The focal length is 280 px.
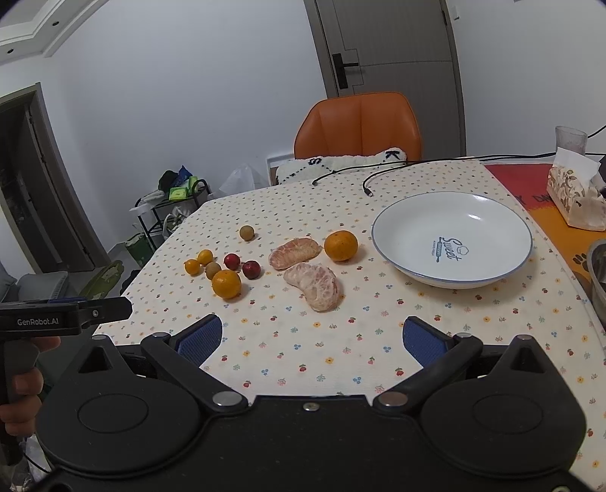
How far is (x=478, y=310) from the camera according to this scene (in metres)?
0.252

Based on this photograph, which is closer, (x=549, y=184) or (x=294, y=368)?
(x=294, y=368)

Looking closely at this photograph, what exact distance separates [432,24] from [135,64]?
6.913ft

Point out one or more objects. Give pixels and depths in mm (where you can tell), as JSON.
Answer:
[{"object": "tissue pack", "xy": [575, 192]}, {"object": "empty white bowl", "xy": [465, 216], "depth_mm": 369}]

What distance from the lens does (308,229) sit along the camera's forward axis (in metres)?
0.471

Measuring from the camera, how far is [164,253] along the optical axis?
52.4 cm

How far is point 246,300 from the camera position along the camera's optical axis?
1.161 ft

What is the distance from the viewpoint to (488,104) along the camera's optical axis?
3.768 ft

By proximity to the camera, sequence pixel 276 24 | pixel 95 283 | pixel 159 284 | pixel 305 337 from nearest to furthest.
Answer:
pixel 305 337
pixel 159 284
pixel 276 24
pixel 95 283

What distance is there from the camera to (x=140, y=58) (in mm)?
1456

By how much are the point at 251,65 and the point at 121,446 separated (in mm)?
1956

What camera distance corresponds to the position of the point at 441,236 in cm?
36.2

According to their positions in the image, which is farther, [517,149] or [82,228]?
[82,228]

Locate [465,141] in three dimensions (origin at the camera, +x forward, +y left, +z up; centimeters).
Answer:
(161.8, -104.6, 73.9)

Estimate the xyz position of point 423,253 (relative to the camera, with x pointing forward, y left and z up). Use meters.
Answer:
(0.342, -0.143, -0.005)

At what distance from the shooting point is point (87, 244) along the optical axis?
2212 millimetres

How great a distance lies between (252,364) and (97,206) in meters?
2.900

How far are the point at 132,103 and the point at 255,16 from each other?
3.766 feet
